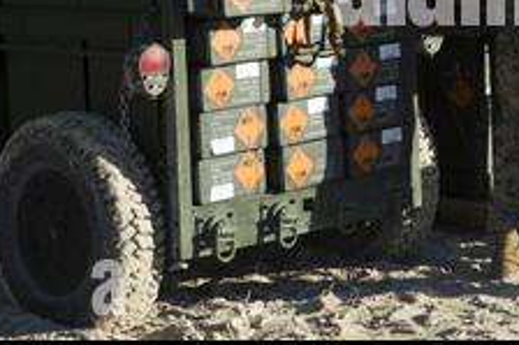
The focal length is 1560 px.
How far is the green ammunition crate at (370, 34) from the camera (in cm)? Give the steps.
Opposite edges: (343, 36), (404, 32)
Actual size ≈ 21.0 cm
Size in the image = √((404 - 343)² + (36 - 32)²) = 61 px
Depth = focal length · actual size / size in the image = 1560 · 21.0 / 61 = 537.0 cm
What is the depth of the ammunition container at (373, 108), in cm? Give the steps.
Opposite edges: (342, 115), (403, 101)
Actual size ≈ 21.4 cm
Size in the image = √((403 - 342)² + (115 - 101)²) = 63 px
Depth = focal length · actual size / size in the image = 1560 · 21.4 / 63 = 529.9 cm
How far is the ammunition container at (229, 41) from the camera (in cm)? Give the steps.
Opposite edges: (190, 45), (277, 36)
Actual size ≈ 27.2 cm
Size in the image = √((277 - 190)² + (45 - 36)²) = 87 px
Depth = focal length · actual size / size in the image = 1560 · 27.2 / 87 = 487.7 cm
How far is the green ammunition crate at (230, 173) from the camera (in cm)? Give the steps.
Opposite edges: (195, 183), (265, 171)
Actual size ≈ 22.4 cm
Size in the image = √((265 - 195)² + (183 - 171)²) = 71 px
Depth = focal length · actual size / size in the image = 1560 · 22.4 / 71 = 492.2 cm
